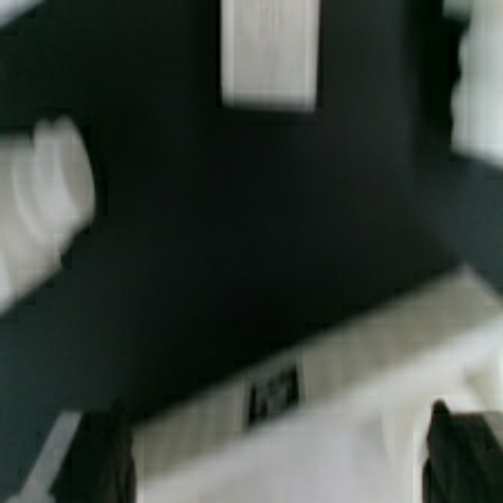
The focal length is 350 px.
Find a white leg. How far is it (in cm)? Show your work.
Pixel: (275, 50)
Opposite edges: (221, 56), (317, 56)
Size in the image = 317 − 221 = 96 px
Actual size ≈ 3.0 cm
Distance from the camera = focal length × actual size ÷ size in the image = 350 × 3.0 ÷ 96 = 10.9 cm
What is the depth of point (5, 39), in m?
0.14
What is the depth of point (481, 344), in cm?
12.9
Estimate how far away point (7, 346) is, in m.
0.16
